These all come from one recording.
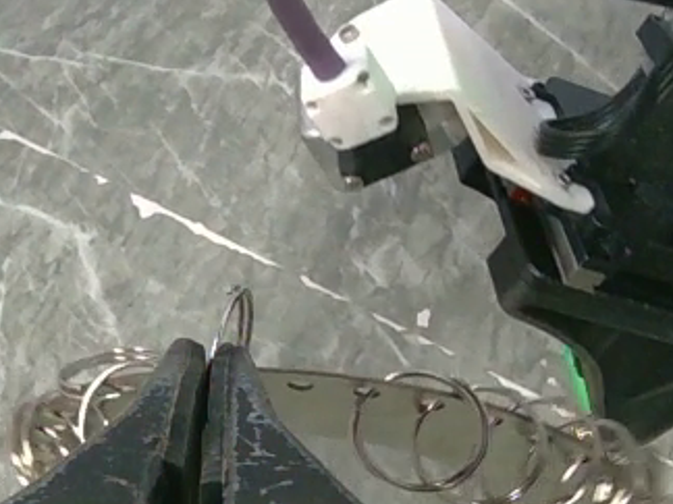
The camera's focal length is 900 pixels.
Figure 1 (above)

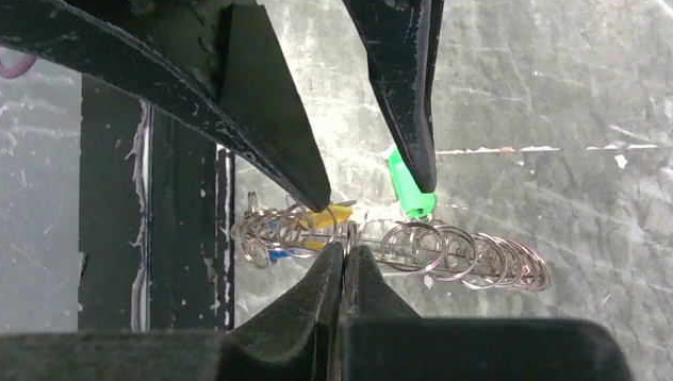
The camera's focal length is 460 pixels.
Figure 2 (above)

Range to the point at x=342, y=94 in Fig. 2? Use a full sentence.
From the lens, the point at x=342, y=94 in Fig. 2 is about 31.7 cm away.
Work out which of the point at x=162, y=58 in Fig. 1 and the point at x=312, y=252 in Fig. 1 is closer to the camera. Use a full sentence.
Of the point at x=162, y=58 in Fig. 1 and the point at x=312, y=252 in Fig. 1, the camera is closer to the point at x=312, y=252 in Fig. 1.
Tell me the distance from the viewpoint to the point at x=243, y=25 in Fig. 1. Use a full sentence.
The depth of the point at x=243, y=25 in Fig. 1 is 51.4 cm.
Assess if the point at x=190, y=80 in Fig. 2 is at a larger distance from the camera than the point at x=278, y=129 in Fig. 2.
nope
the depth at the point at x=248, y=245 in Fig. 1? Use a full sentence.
Relative to the camera, the point at x=248, y=245 in Fig. 1 sits at a depth of 44.0 cm.
